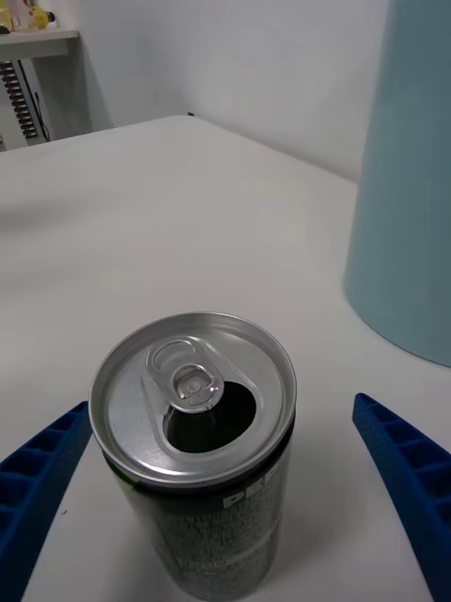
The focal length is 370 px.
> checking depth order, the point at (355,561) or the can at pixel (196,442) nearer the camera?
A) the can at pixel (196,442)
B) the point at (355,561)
A) the can at pixel (196,442)
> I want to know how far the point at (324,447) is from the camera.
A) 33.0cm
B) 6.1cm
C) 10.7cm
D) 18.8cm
D) 18.8cm
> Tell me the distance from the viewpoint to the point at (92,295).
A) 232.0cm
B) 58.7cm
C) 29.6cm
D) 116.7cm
C) 29.6cm
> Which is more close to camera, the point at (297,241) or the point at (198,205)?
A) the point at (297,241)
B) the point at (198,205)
A) the point at (297,241)
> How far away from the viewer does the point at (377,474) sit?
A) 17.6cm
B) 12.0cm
A) 17.6cm
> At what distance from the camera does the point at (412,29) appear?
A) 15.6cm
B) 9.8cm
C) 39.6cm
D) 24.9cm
A) 15.6cm
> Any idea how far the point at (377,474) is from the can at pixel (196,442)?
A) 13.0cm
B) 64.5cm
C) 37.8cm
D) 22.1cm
A) 13.0cm
